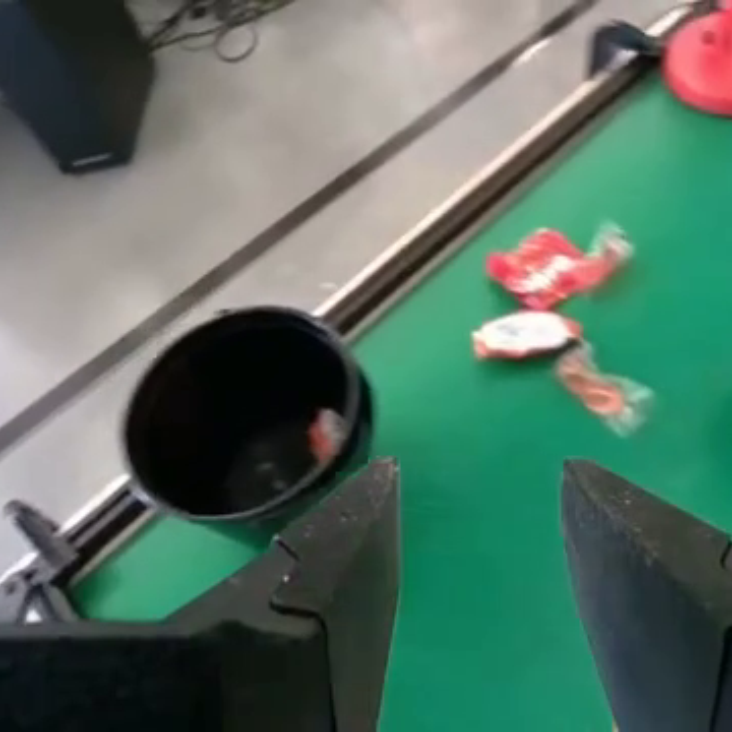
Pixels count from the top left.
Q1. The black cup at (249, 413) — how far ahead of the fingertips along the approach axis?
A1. About 13.9 in

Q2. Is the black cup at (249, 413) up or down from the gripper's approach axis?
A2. Down

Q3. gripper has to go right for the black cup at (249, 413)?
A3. Nope

